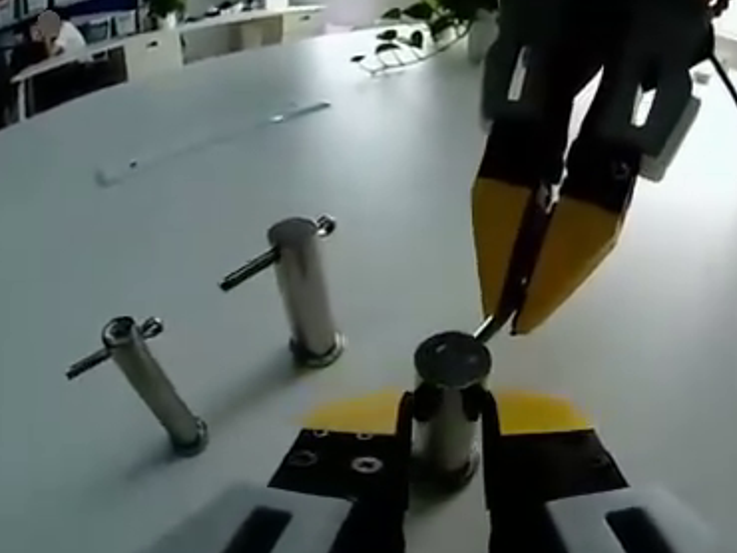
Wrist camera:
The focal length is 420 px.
Query: Report the depth value at the surface at (x=708, y=313). In millimeters, please.
Result: approximately 185 mm
Query: In this picture, how far from the camera is the surface at (x=684, y=309) in millimeters?
Result: approximately 191 mm
Query: In this picture, how far from the camera is the surface at (x=132, y=185) in millimeters?
Result: approximately 343 mm
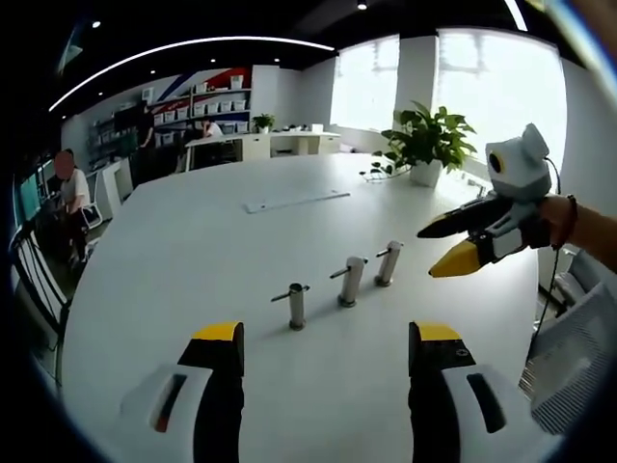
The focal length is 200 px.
Query: Report the depth value at the surface at (x=422, y=292). In millimeters, please.
Result: approximately 271 mm
Query: In this picture, how far from the camera is the surface at (x=277, y=398) in millimeters?
Result: approximately 140 mm
Query: In this picture, how far from the camera is the surface at (x=383, y=72) in millimeters?
Result: approximately 2586 mm
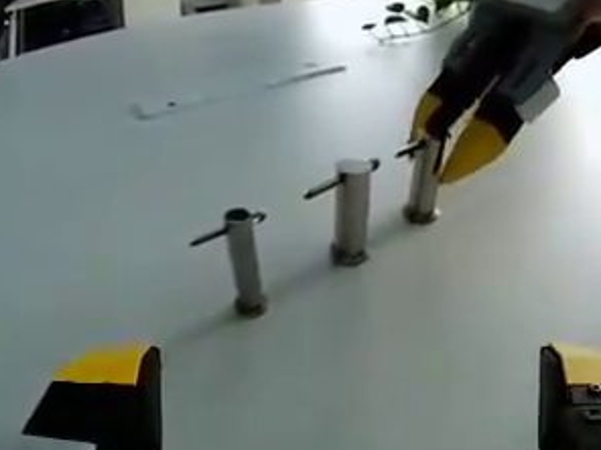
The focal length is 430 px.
Query: Report the depth value at the surface at (x=17, y=382). In millimeters, please.
Result: approximately 188 mm
Query: In this picture, how far from the camera is the surface at (x=177, y=226) in millimeters?
Result: approximately 300 mm
Query: In this picture, how far from the camera is the surface at (x=559, y=276) in millimeters?
Result: approximately 244 mm
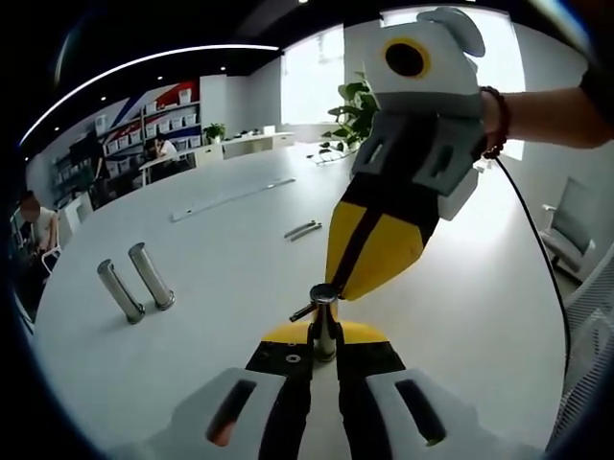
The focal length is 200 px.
Query: Report the depth value at the surface at (x=233, y=140). In millimeters, please.
Result: approximately 2794 mm
Query: In this picture, how far from the camera is the surface at (x=363, y=179) in millimeters?
Result: approximately 114 mm
Query: In this picture, how far from the camera is the surface at (x=422, y=289) in millimeters?
Result: approximately 174 mm
